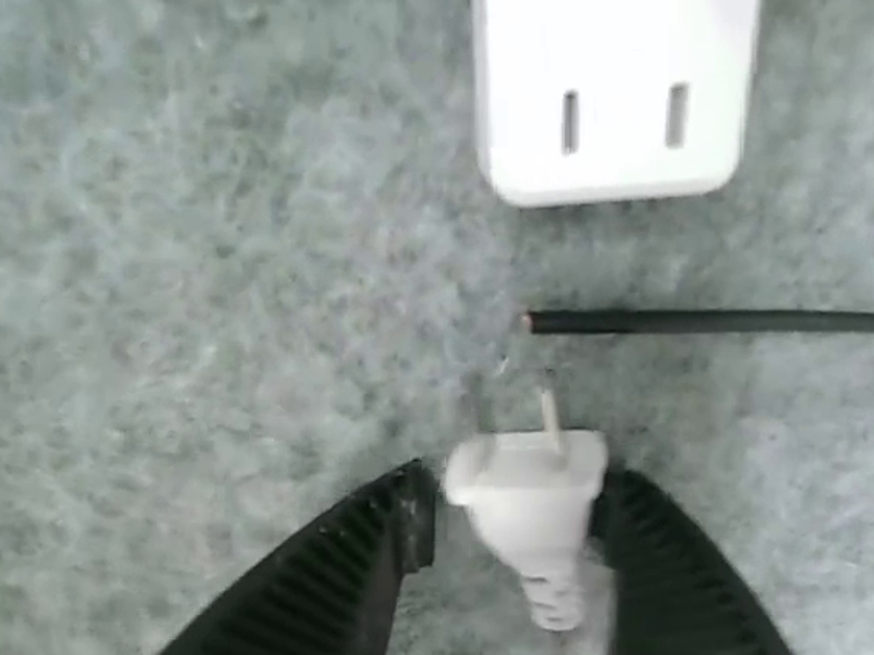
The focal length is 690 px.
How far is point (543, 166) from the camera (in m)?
0.080
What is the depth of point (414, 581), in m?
0.129
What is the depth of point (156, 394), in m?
0.107
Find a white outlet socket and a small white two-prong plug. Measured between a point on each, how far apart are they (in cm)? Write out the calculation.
White outlet socket: at (610, 96), depth ≈ 7.7 cm
Small white two-prong plug: at (528, 495), depth ≈ 10.9 cm
Difference in the image plane ≈ 5.1 cm
Depth difference = 10.9 − 7.7 = 3.2 cm
Distance = √(difference in the image plane² + depth difference²) = √(5.1² + 3.2²) = 6.0 cm
